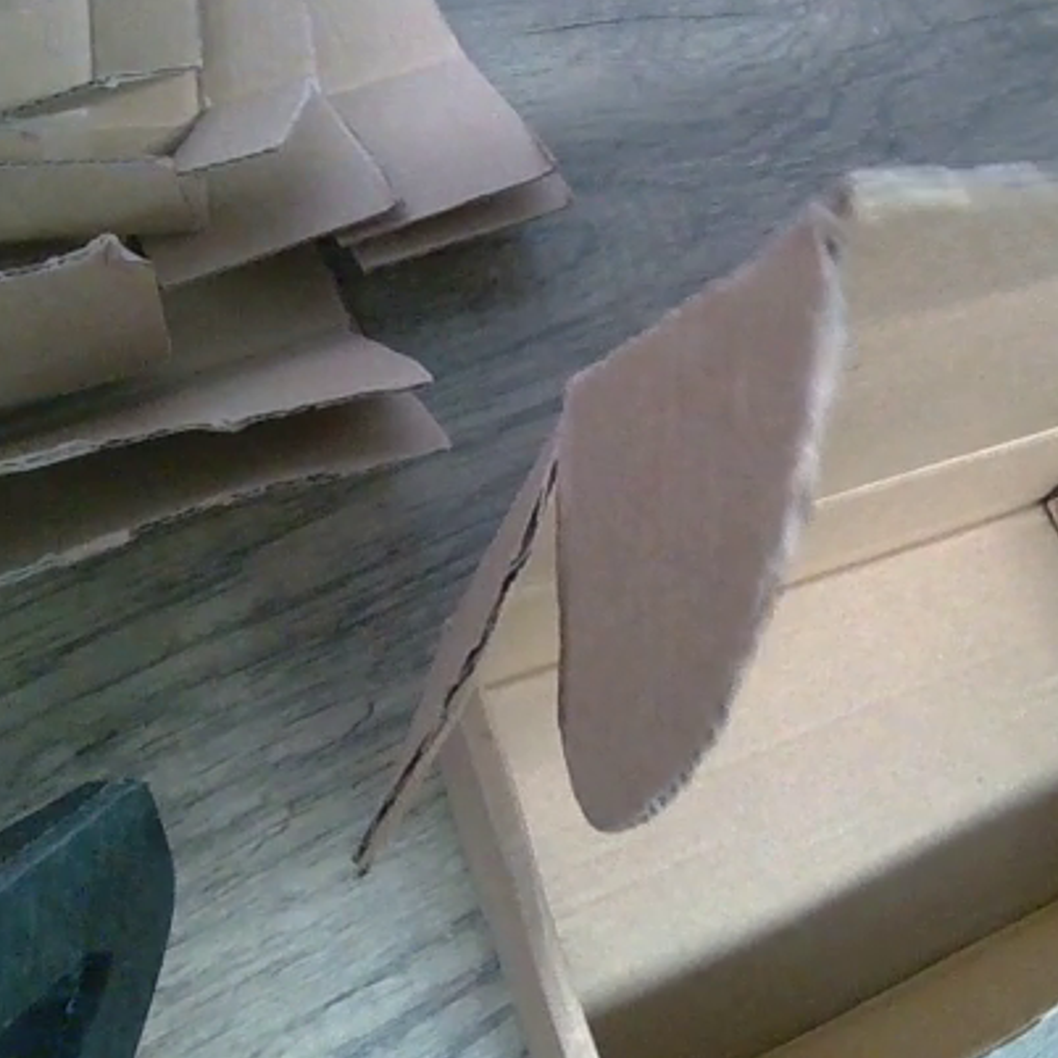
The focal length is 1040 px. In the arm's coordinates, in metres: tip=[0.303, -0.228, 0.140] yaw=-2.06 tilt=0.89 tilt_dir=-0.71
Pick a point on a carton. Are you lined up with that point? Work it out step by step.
Carton: at (835, 585)
Spot straight below the gripper: (459, 888)
Error right in the image ≈ 0.089 m
Error up in the image ≈ 0.070 m
Image right, in the arm's axes = (cos(yaw), sin(yaw)) = (cos(-2.06), sin(-2.06)) = (-0.470, -0.883)
Image up, in the arm's axes = (-sin(yaw), cos(yaw)) = (0.883, -0.470)
Move = error right × image right + error up × image up = 0.089 × (-0.470, -0.883) + 0.070 × (0.883, -0.470) = (0.020, -0.111) m
Goal = tip + move = (0.303, -0.228) + (0.020, -0.111) = (0.323, -0.339) m
Distance to move = √(0.020² + (-0.111)²) = 0.113 m
Lined up (within 0.02 m)? 0.113 ≥ 0.02, so no
